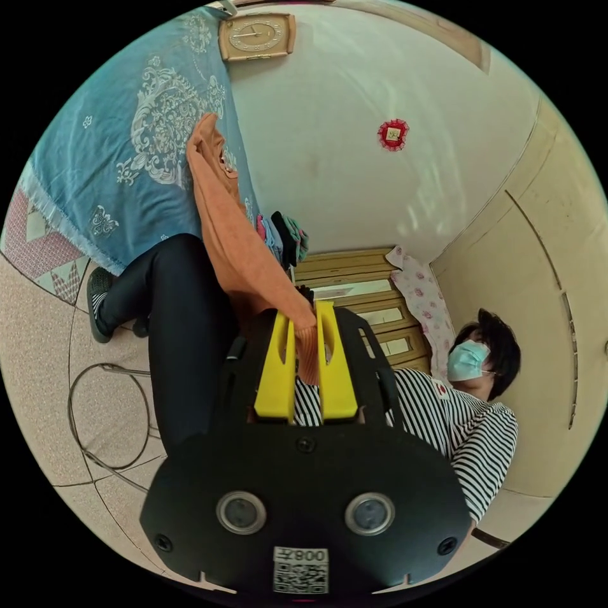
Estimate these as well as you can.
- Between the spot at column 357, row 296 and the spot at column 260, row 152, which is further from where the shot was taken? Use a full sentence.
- Comparing the spot at column 260, row 152 with the spot at column 357, row 296, the object at greater depth is the spot at column 357, row 296.
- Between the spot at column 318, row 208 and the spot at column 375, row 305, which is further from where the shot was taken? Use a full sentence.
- Comparing the spot at column 375, row 305 with the spot at column 318, row 208, the object at greater depth is the spot at column 375, row 305.
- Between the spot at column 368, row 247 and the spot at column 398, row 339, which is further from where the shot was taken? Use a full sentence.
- Comparing the spot at column 398, row 339 with the spot at column 368, row 247, the object at greater depth is the spot at column 368, row 247.
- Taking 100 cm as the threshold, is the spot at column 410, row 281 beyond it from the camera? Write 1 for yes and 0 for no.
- 1
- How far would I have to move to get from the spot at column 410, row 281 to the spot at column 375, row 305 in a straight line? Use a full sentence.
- The distance from the spot at column 410, row 281 to the spot at column 375, row 305 is 68 cm.
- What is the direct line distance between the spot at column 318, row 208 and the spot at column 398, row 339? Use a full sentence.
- Going straight from the spot at column 318, row 208 to the spot at column 398, row 339 covers 187 cm.
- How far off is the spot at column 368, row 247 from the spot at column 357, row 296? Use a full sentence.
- From the spot at column 357, row 296 to the spot at column 368, row 247 it is 85 cm.
